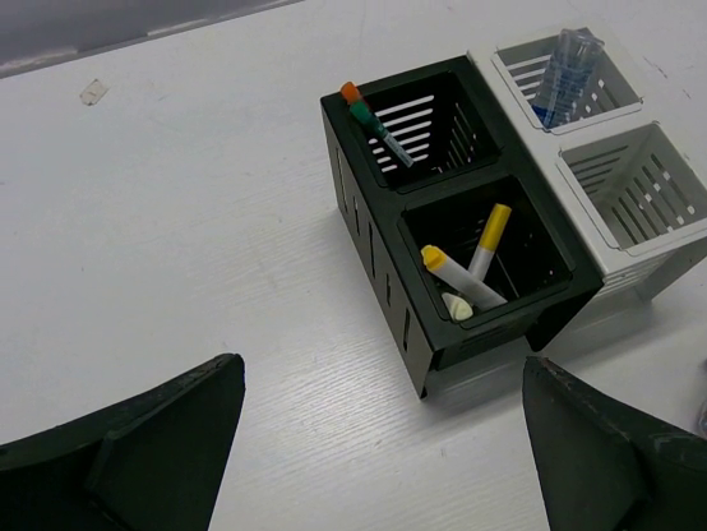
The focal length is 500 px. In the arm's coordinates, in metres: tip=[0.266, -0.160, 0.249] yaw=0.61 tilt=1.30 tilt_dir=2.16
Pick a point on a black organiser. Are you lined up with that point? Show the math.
Black organiser: pixel (438, 109)
Going straight down, the gripper lands at: (376, 464)
Offset right in the image ≈ 0.040 m
Offset up in the image ≈ 0.235 m
Image right, in the arm's axes = (cos(yaw), sin(yaw)) = (cos(0.61), sin(0.61)) = (0.820, 0.573)
Image up, in the arm's axes = (-sin(yaw), cos(yaw)) = (-0.573, 0.820)
Move = offset right * image right + offset up * image up = 0.040 * (0.820, 0.573) + 0.235 * (-0.573, 0.820) = (-0.102, 0.216) m
New position = tip + move = (0.266, -0.160) + (-0.102, 0.216) = (0.164, 0.056) m
Distance to move = sqrt((-0.102)^2 + 0.216^2) = 0.239 m
Lined up (within 0.02 m)? 0.239 >= 0.02, so no
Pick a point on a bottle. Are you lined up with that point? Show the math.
Bottle: pixel (571, 64)
Going straight down, the gripper lands at: (376, 464)
Offset right in the image ≈ 0.130 m
Offset up in the image ≈ 0.250 m
Image right, in the arm's axes = (cos(yaw), sin(yaw)) = (cos(0.61), sin(0.61)) = (0.820, 0.573)
Image up, in the arm's axes = (-sin(yaw), cos(yaw)) = (-0.573, 0.820)
Move = offset right * image right + offset up * image up = 0.130 * (0.820, 0.573) + 0.250 * (-0.573, 0.820) = (-0.037, 0.279) m
New position = tip + move = (0.266, -0.160) + (-0.037, 0.279) = (0.229, 0.119) m
Distance to move = sqrt((-0.037)^2 + 0.279^2) = 0.281 m
Lined up (within 0.02 m)? 0.281 >= 0.02, so no
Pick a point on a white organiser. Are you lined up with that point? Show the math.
White organiser: pixel (636, 192)
Going straight down, the gripper lands at: (376, 464)
Offset right in the image ≈ 0.188 m
Offset up in the image ≈ 0.183 m
Image right, in the arm's axes = (cos(yaw), sin(yaw)) = (cos(0.61), sin(0.61)) = (0.820, 0.573)
Image up, in the arm's axes = (-sin(yaw), cos(yaw)) = (-0.573, 0.820)
Move = offset right * image right + offset up * image up = 0.188 * (0.820, 0.573) + 0.183 * (-0.573, 0.820) = (0.049, 0.258) m
New position = tip + move = (0.266, -0.160) + (0.049, 0.258) = (0.315, 0.098) m
Distance to move = sqrt(0.049^2 + 0.258^2) = 0.263 m
Lined up (within 0.02 m)? 0.263 >= 0.02, so no
